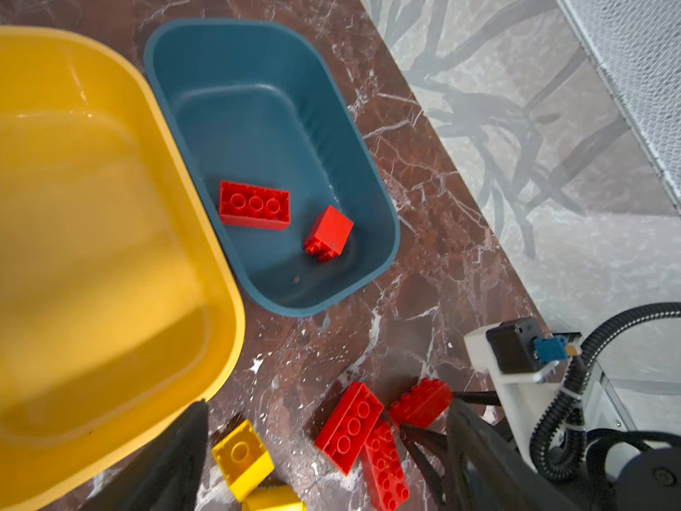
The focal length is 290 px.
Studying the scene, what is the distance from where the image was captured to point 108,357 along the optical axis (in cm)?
19.8

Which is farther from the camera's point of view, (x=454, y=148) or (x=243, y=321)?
(x=454, y=148)

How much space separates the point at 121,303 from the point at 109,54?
165 millimetres

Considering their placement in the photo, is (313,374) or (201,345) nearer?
(201,345)

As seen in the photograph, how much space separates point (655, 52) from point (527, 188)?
18.9 cm

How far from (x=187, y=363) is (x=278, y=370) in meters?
0.077

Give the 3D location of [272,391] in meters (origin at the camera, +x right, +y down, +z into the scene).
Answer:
(-0.061, 0.113, 0.252)

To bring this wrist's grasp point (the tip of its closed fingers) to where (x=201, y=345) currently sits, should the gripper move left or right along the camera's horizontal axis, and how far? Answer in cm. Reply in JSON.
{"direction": "left", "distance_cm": 10.7}

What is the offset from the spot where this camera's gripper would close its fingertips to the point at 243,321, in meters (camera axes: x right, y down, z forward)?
(-0.060, -0.009, 0.096)

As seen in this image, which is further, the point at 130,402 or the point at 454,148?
the point at 454,148

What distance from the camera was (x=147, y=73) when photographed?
197 millimetres

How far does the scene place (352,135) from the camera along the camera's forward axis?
11.35 inches

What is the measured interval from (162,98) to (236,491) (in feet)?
0.878

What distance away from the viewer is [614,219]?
41.7 centimetres

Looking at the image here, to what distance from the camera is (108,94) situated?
0.212 m

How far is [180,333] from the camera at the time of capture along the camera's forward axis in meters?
0.223

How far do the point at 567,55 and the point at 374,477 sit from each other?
1.670 feet

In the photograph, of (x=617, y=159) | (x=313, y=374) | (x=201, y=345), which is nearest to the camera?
(x=201, y=345)

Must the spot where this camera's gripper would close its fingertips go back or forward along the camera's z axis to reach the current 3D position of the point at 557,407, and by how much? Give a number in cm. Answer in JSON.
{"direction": "forward", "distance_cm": 8.7}

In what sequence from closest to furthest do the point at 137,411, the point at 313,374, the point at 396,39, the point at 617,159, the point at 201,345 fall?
1. the point at 137,411
2. the point at 201,345
3. the point at 313,374
4. the point at 617,159
5. the point at 396,39

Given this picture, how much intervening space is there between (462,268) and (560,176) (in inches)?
7.83

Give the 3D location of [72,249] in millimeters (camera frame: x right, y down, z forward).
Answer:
(-199, -4, 202)

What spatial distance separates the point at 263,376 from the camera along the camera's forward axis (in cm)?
25.1

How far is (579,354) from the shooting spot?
0.602ft

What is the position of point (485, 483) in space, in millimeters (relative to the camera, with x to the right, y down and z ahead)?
(37, 54, 75)

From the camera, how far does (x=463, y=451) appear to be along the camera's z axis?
3.32 inches

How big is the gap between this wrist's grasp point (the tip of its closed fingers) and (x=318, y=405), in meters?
0.194
